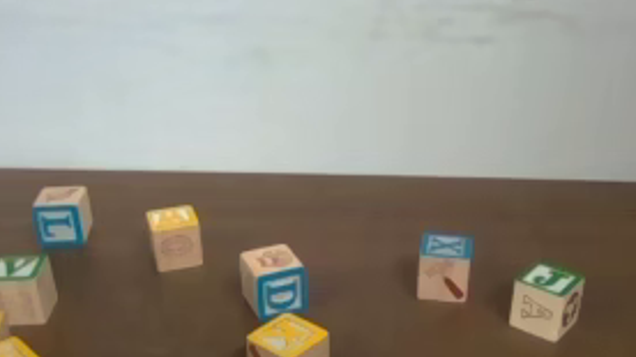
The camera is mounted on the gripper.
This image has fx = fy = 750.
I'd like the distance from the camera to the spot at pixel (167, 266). Around 49.1 centimeters.
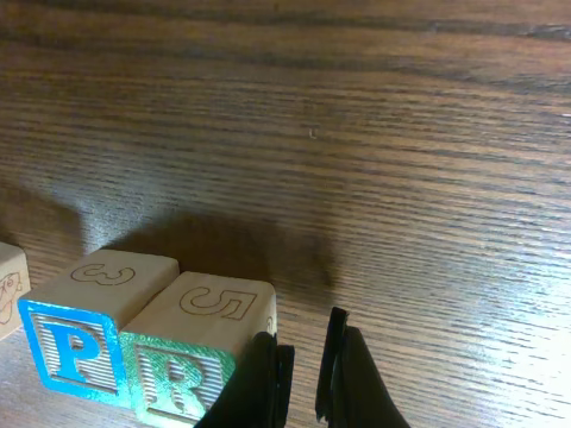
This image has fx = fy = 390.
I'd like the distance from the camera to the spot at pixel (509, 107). Around 8.1 centimeters.
